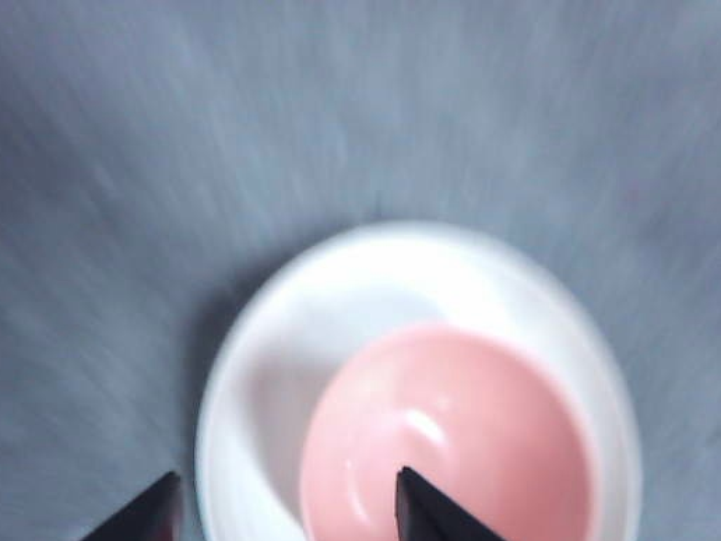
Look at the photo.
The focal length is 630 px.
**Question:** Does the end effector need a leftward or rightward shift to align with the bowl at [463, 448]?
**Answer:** Pretty sure it's right.

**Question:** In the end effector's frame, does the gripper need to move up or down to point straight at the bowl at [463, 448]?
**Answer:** You'd move down.

